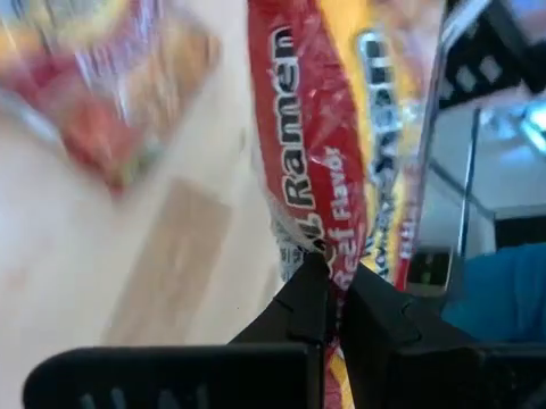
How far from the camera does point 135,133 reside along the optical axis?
0.19 metres

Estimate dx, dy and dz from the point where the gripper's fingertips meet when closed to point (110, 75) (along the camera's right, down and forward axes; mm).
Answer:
(-96, -83, 76)

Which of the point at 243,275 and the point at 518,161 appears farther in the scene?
the point at 518,161

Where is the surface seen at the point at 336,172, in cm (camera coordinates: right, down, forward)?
(1.4, -0.7, 7.9)

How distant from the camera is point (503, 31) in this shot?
21.17 inches

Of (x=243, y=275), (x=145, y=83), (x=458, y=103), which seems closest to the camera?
(x=145, y=83)

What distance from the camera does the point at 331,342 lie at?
9.0cm

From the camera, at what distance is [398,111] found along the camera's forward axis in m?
0.09

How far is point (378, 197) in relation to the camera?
0.09 meters

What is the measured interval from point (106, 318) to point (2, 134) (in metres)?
0.11

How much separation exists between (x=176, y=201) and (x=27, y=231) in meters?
0.08

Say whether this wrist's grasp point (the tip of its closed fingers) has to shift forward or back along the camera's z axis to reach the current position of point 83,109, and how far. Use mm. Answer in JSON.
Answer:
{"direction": "forward", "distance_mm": 70}

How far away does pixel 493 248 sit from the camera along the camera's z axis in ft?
7.24

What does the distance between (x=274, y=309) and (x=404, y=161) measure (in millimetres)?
49

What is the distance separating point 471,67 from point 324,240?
656 mm

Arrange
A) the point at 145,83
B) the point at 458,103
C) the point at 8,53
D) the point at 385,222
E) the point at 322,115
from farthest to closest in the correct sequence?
the point at 458,103, the point at 145,83, the point at 8,53, the point at 385,222, the point at 322,115

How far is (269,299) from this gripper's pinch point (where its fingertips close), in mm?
167

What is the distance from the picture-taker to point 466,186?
2.12 metres

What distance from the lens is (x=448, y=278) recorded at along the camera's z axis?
1.033 ft

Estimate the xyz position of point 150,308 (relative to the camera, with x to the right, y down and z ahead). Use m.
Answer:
(-0.071, 0.061, 0.219)

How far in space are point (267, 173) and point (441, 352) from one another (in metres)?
0.06

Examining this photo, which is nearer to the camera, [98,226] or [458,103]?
[98,226]

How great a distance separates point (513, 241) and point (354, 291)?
233.7 centimetres

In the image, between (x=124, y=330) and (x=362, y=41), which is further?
(x=124, y=330)

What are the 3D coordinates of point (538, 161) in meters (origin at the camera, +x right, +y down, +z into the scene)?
(2.200, -0.354, 2.890)

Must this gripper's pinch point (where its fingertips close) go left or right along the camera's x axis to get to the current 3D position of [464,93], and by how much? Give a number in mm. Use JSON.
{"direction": "right", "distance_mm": 338}

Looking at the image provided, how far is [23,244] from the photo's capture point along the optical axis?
0.19 m
